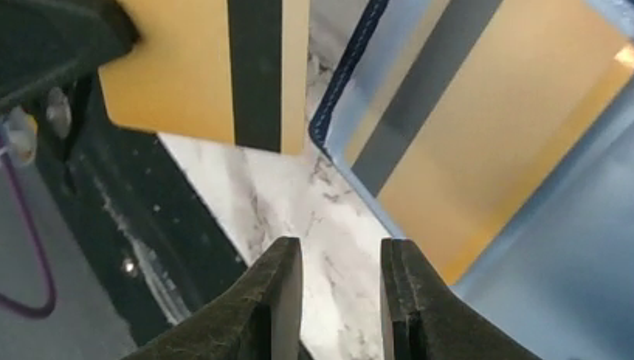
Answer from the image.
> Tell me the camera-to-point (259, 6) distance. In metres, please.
0.150 m
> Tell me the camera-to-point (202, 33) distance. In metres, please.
0.158 m
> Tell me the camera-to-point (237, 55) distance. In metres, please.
0.160 m
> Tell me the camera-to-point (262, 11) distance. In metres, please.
0.151 m
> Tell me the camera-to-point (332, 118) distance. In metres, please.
0.221 m
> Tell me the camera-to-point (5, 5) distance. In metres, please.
0.155 m
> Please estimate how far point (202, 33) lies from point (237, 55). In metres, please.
0.009 m
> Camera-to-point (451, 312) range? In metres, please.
0.097 m
